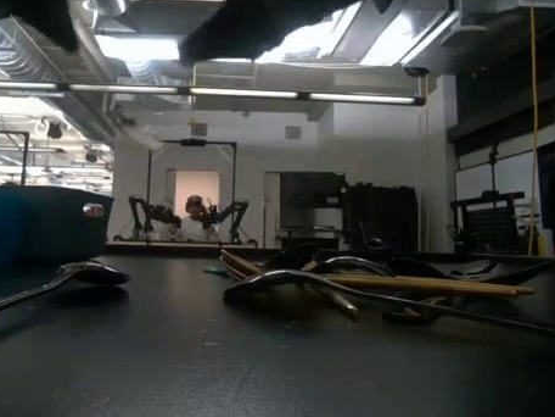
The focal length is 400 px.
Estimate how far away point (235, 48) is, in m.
0.38
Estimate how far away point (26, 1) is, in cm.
39.5
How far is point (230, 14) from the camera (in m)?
0.37
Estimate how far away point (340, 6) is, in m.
0.39
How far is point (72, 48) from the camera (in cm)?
41.5
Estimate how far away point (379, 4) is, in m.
0.40
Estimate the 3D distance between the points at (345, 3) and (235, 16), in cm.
11.0
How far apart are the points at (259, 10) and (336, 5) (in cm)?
9.0
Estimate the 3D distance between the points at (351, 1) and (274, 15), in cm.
13.0
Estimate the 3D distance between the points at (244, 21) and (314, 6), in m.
0.07
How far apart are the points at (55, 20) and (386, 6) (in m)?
0.33
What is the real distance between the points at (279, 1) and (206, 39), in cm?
9.1
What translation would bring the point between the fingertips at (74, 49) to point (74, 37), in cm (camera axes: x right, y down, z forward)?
0.2, -1.1, -0.5
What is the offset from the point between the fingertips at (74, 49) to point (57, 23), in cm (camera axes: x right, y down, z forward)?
-0.8, -1.7, -2.4
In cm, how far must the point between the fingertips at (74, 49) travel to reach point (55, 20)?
3.4
